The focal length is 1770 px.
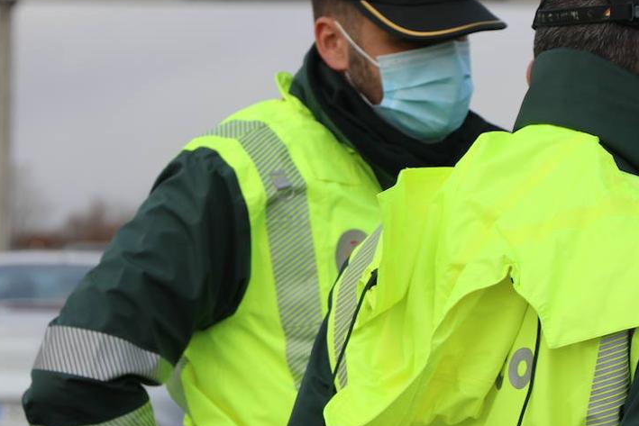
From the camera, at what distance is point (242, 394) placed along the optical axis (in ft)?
9.69

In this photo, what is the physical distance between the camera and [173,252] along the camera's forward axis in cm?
287

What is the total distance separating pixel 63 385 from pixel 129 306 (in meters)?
0.18

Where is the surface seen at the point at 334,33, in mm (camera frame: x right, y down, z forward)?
(28, -325, 3204)

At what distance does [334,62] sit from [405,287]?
3.91 ft

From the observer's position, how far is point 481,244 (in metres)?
2.03

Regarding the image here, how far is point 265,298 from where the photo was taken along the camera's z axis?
2.96 meters

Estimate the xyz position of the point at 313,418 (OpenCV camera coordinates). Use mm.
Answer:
(-8, 269, 2324)

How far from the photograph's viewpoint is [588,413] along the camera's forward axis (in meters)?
1.98

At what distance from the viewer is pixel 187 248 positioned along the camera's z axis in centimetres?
288

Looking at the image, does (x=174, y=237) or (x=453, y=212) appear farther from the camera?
(x=174, y=237)

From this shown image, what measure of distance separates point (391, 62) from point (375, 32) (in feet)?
0.20

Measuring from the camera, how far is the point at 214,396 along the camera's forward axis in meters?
3.00

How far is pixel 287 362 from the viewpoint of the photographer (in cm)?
293

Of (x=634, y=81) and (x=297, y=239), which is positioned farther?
(x=297, y=239)

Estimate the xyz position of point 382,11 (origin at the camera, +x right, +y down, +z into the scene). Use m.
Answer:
(0.11, -0.36, 3.12)

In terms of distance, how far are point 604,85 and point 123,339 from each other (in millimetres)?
1058

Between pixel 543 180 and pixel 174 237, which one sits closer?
pixel 543 180

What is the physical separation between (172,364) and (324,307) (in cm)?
27

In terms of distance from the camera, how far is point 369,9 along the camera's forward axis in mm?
3124

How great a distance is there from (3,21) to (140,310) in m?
24.2
